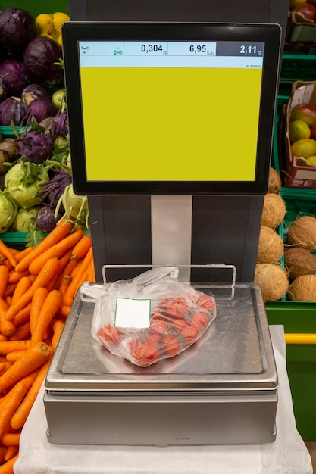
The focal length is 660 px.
**Estimate how far the metal weighing tray seen at (169, 385) lies from the leafy green vegetable seen at (26, 182) in the physical scene. (in m) Reply in plain English.**
Straight-line distance, the leafy green vegetable seen at (26, 182) to the metal weighing tray seen at (169, 385): 0.943 meters.

**what's the real distance the orange carrot seen at (29, 399) to the plastic bag seen at (161, 322)
(in m) Use a full sentence.**
The distance separating the orange carrot seen at (29, 399) and the plastic bag seen at (161, 322) is roughly 0.475 meters.

**What's the spatial distance between the purple cabbage seen at (44, 60) and the point at (34, 115)? (in m) Use a full sentence.**
Between the purple cabbage seen at (44, 60) and the point at (34, 115), the distance is 0.169 meters.

